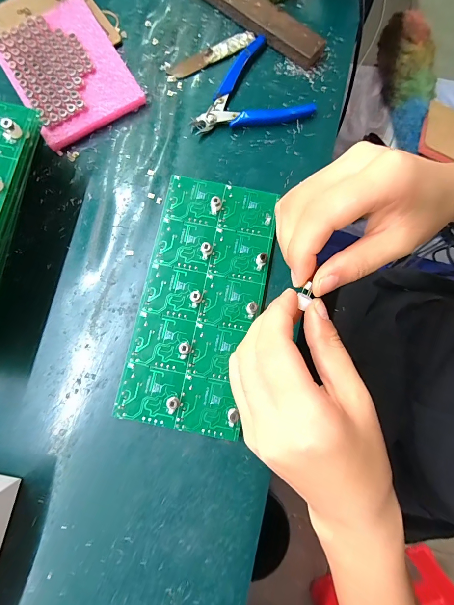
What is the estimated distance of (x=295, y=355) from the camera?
0.484 ft

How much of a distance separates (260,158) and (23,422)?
1.078 feet

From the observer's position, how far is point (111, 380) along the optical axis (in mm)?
269

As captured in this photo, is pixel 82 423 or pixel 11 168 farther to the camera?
pixel 82 423

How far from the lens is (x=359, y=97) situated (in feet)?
2.37

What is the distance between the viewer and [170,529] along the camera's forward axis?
253 mm

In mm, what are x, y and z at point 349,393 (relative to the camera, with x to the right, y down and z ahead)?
(63, 47, 161)

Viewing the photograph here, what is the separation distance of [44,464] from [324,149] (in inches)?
15.29

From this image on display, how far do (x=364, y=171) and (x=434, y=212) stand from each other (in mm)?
50

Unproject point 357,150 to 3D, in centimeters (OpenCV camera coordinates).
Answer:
(7.3, -8.6, 16.9)

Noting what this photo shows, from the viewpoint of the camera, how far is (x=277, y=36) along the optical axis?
1.021 feet

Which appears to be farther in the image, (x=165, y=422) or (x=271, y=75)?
(x=271, y=75)

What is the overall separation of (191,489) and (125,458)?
0.200 feet

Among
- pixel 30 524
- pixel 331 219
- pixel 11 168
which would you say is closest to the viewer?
pixel 331 219

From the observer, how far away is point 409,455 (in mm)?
348

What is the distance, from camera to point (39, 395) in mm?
270

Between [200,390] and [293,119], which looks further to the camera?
[293,119]

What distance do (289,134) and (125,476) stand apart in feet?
1.17

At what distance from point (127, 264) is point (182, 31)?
275 mm

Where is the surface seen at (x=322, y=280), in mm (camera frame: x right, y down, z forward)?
(52, -13, 169)

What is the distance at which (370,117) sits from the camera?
72.6 cm

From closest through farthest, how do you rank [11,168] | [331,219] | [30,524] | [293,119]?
[331,219] → [11,168] → [30,524] → [293,119]

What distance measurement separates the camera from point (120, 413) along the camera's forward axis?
25.8cm
